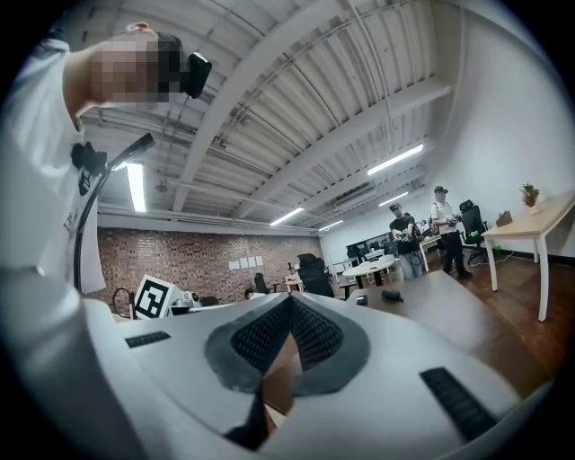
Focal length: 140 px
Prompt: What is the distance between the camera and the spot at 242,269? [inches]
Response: The distance between the lens and the spot at 242,269 is 147.0 in.

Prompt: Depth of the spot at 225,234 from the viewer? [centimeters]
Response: The spot at 225,234 is at a depth of 373.5 cm.

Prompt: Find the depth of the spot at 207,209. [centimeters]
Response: From where the picture was taken, the spot at 207,209 is about 342.2 cm away.

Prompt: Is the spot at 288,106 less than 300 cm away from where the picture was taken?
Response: Yes

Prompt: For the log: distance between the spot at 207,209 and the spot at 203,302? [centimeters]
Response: The distance separating the spot at 207,209 and the spot at 203,302 is roughly 238.1 cm.

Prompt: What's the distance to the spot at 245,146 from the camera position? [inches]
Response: The spot at 245,146 has a depth from the camera of 76.7 in.

